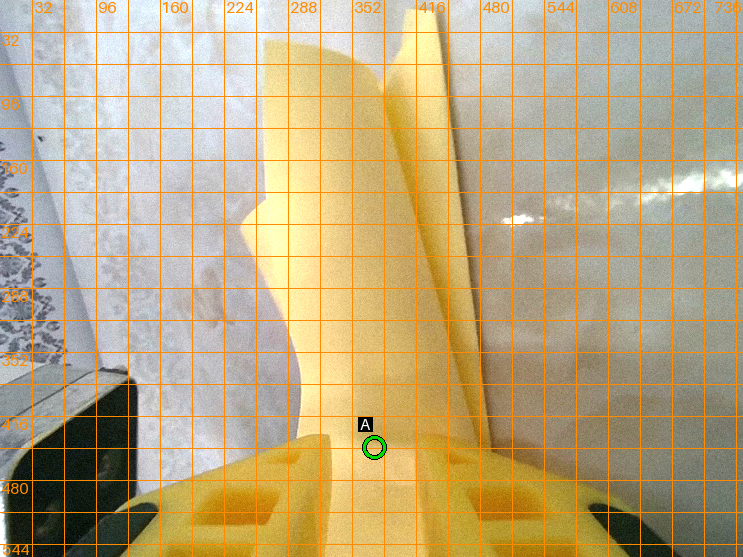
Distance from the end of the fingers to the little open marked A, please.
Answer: 0.008 m
